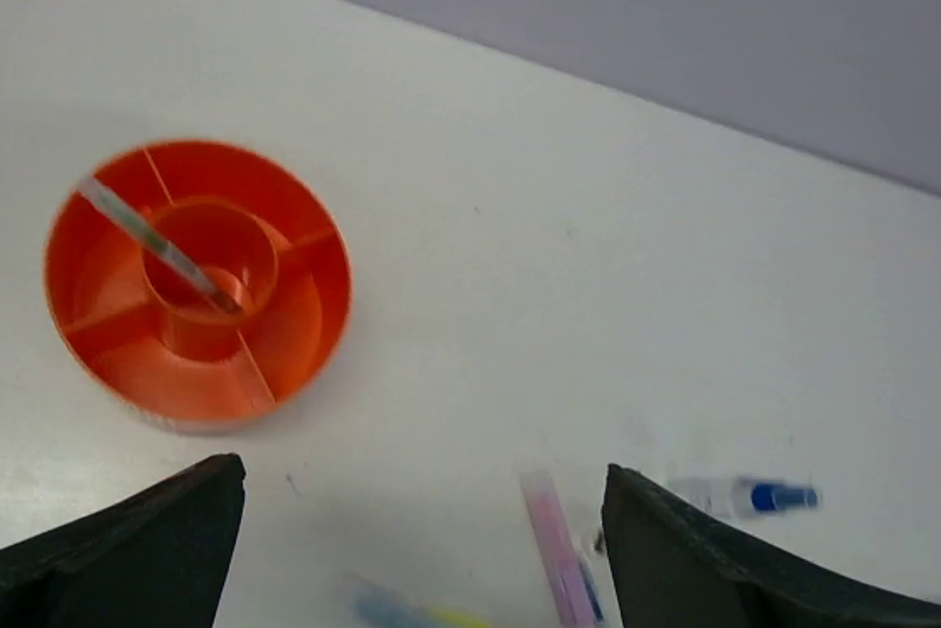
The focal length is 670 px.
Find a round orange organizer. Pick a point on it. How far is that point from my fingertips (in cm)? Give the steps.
Where the fingertips would meet: at (418, 475), depth ~ 14.9 cm
Round orange organizer: at (188, 362), depth ~ 38.8 cm
Forward = object depth - fingertip depth = 38.8 - 14.9 = 23.9 cm
Right of the fingertips ~ -14.5 cm
Down from the fingertips ~ -3.9 cm
Straight-line distance = sqrt(forward**2 + right**2 + down**2) = sqrt(23.9**2 + (-14.5)**2 + (-3.9)**2) = 28.2 cm
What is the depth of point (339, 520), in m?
0.435
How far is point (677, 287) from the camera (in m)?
0.574
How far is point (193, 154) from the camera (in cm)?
34.6
